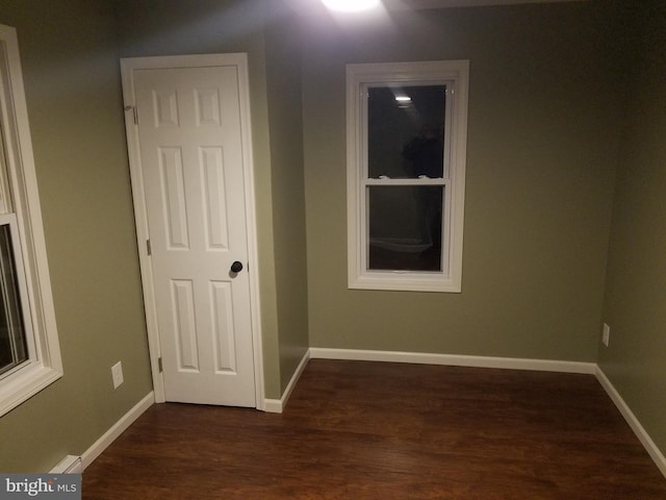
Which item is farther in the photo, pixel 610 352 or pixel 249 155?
pixel 610 352

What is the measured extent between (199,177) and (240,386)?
1288mm

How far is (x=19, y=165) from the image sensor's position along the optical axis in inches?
78.7

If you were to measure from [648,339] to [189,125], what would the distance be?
2.73 meters

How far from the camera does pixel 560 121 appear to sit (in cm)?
311

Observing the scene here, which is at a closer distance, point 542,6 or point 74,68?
point 74,68

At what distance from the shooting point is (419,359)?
362 centimetres

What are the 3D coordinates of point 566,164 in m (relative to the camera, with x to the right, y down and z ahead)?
(1.54, -0.56, 3.16)

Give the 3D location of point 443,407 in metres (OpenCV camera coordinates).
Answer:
(0.69, 0.98, 2.98)

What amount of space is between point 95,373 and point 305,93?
7.21 feet

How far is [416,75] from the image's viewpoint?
3230 millimetres

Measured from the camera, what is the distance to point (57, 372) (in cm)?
223

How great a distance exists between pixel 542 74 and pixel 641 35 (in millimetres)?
558

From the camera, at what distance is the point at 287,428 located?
9.11 ft

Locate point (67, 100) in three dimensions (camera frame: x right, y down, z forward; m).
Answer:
(-1.24, -0.70, 2.24)

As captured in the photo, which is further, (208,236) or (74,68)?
(208,236)

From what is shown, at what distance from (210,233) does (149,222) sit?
1.23ft

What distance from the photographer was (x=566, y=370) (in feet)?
11.2

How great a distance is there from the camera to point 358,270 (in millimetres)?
3604

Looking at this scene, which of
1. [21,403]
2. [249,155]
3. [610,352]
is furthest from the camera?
[610,352]

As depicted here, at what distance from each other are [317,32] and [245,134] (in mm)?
1135

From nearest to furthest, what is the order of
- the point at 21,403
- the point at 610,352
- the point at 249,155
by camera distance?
the point at 21,403, the point at 249,155, the point at 610,352

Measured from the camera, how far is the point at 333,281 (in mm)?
3627
